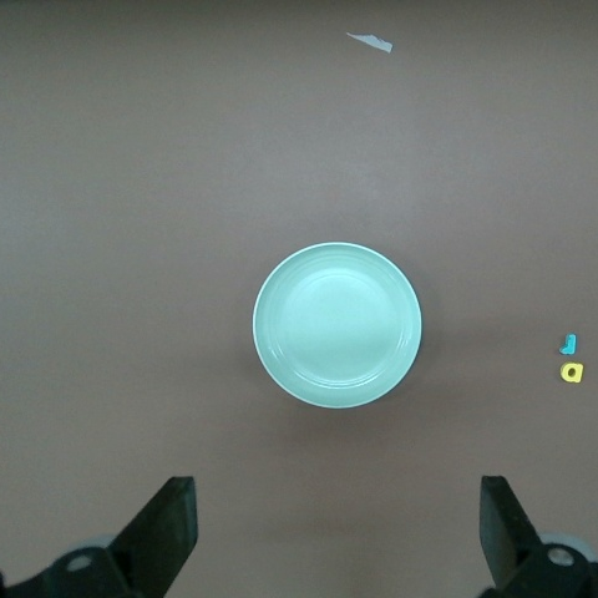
Would you say the green plate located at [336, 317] is left or right of the gripper? Reply in plain English.
The green plate? left.
What is the remaining forward travel for the fingers to reach the green plate? Reply in plain English.
Around 424 millimetres forward.
